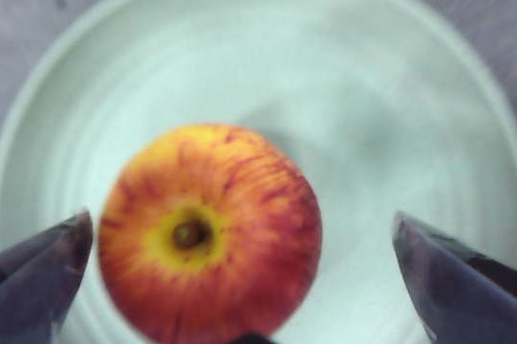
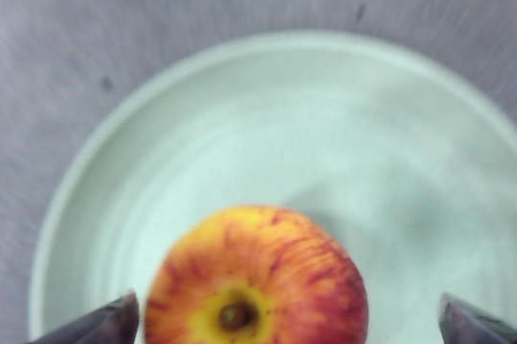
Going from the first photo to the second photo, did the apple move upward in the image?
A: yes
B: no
B
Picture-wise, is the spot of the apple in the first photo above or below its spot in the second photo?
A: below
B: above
B
